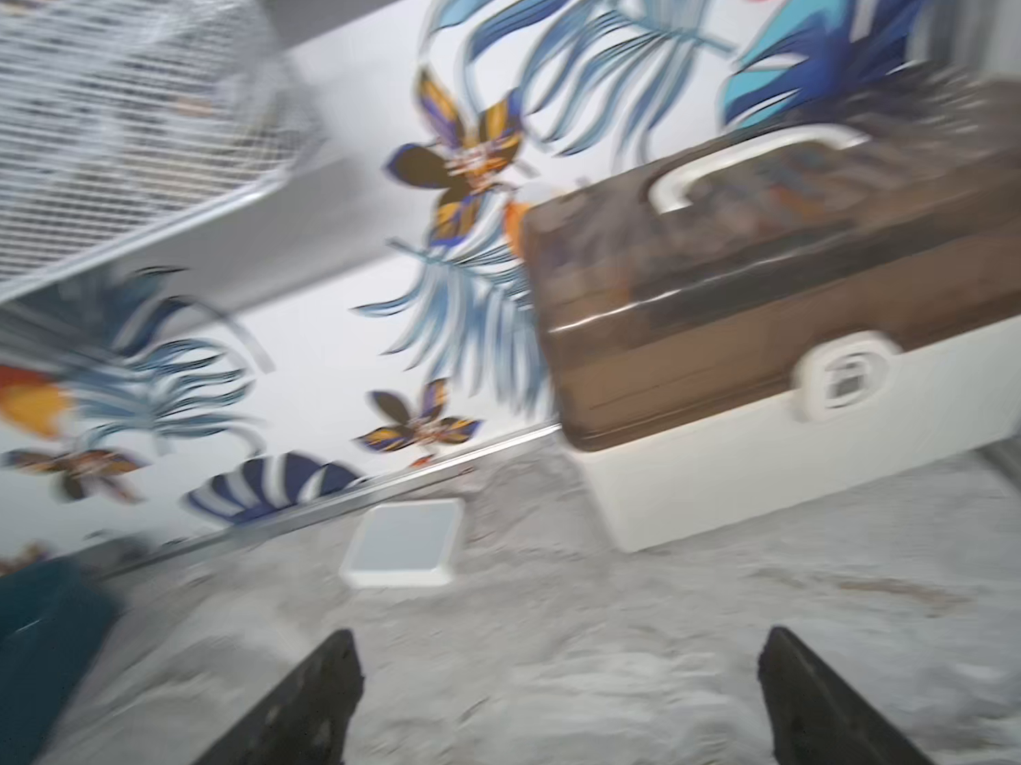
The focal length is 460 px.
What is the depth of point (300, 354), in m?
0.453
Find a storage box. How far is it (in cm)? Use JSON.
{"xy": [809, 297], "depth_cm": 24.7}
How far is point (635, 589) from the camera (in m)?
0.351
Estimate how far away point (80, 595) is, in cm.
46.5
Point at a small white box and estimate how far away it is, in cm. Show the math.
Pixel: (408, 533)
Opposite edges: (400, 502), (403, 586)
Apparent span = √((403 - 400)² + (586 - 502)²) = 84 px
Actual span ≈ 7.5 cm
Distance from the camera = focal length · actual span / apparent span = 460 · 7.5 / 84 = 41.1 cm
